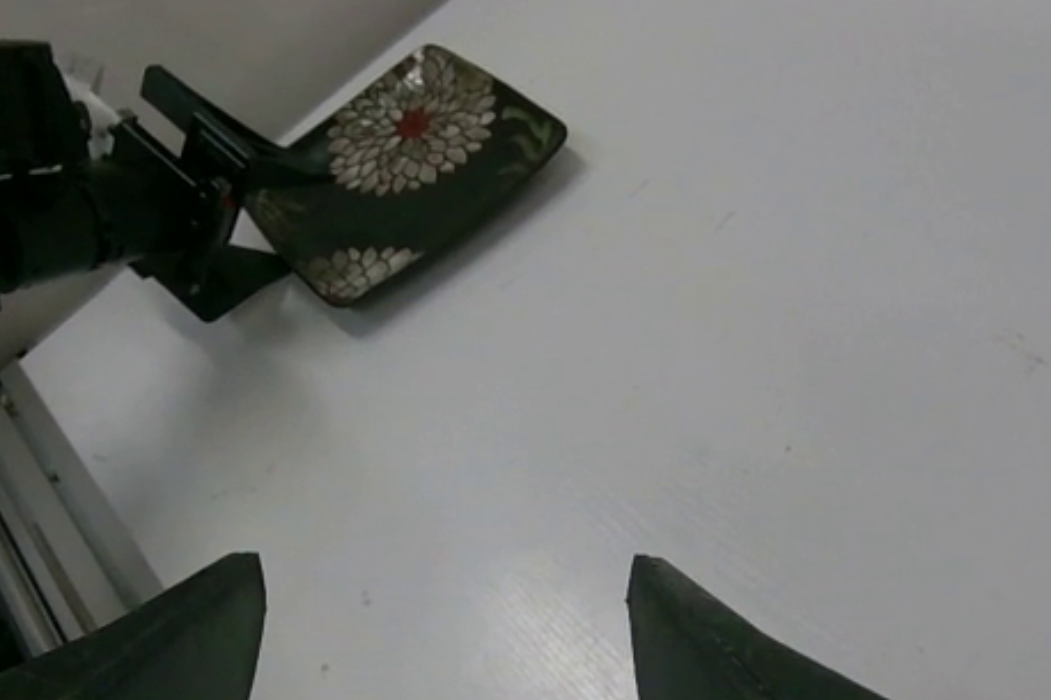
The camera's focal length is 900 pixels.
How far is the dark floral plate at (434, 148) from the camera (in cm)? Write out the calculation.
Physical span ≈ 19.1 cm
Edge pixels: (288, 260), (510, 89)
Span in pixels = √((510 − 288)² + (260 − 89)²) = 280 px
Distance from the camera = focal length × physical span ÷ span in pixels = 900 × 19.1 ÷ 280 = 61.4 cm
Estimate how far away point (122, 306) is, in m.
0.680
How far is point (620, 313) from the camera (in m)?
0.509
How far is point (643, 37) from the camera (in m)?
0.632
